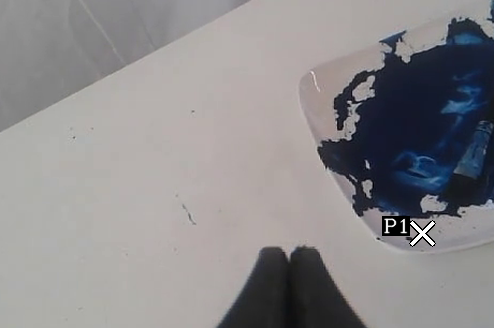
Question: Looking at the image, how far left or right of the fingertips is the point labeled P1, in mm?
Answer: 101mm right.

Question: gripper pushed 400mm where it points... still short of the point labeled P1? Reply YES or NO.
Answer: NO.

